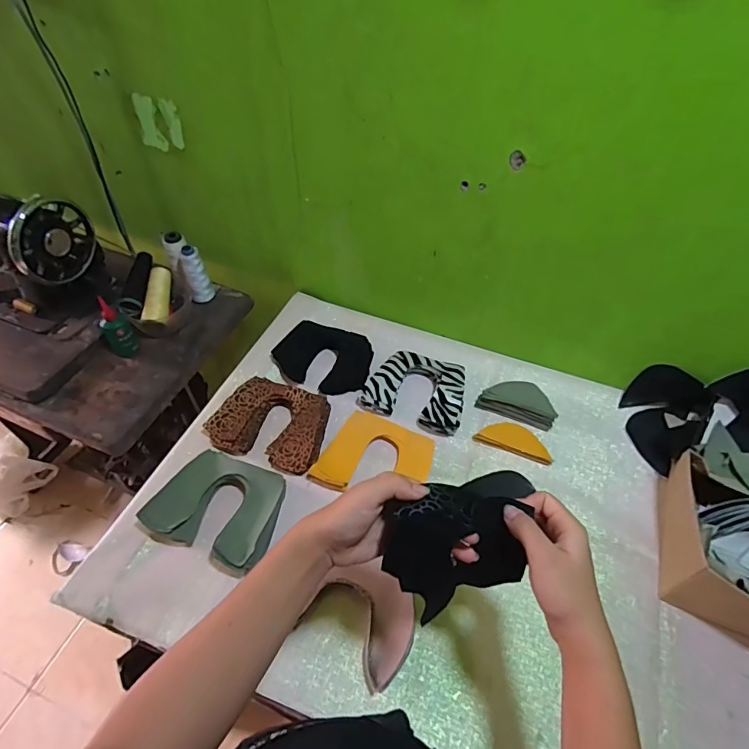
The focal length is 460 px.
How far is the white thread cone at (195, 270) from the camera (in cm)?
87.0
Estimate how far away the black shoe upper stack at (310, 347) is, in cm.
79.7
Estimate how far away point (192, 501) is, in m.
0.592
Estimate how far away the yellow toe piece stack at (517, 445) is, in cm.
70.0
